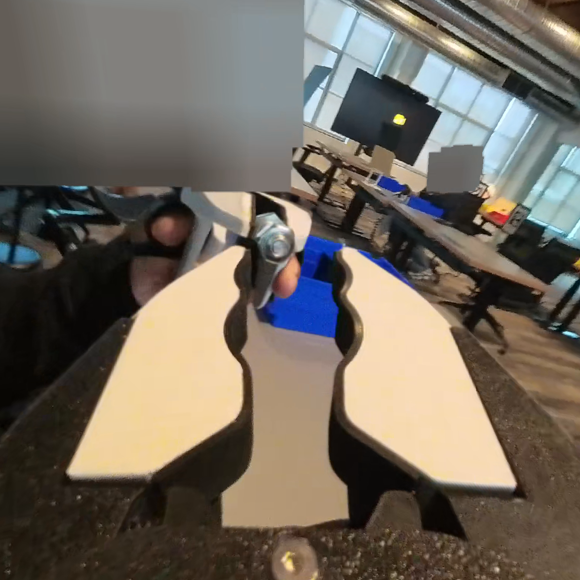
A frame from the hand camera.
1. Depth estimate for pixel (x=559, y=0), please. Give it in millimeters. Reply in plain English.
Along the camera's viewing axis, pixel (x=559, y=0) is 4472mm out.
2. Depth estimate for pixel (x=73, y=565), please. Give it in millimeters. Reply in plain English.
Along the camera's viewing axis, pixel (x=73, y=565) is 49mm out.
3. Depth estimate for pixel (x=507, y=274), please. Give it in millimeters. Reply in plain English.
Along the camera's viewing axis, pixel (x=507, y=274) is 2558mm out.
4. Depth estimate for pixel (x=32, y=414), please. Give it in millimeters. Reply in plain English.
Along the camera's viewing axis, pixel (x=32, y=414) is 71mm out.
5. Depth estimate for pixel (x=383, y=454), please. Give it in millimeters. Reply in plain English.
Along the camera's viewing axis, pixel (x=383, y=454) is 66mm out.
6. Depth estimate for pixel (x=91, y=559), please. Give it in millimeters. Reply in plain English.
Along the camera's viewing axis, pixel (x=91, y=559) is 50mm out.
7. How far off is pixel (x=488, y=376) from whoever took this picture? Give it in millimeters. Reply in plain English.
From the viewpoint of this photo, pixel (x=488, y=376) is 79mm away.
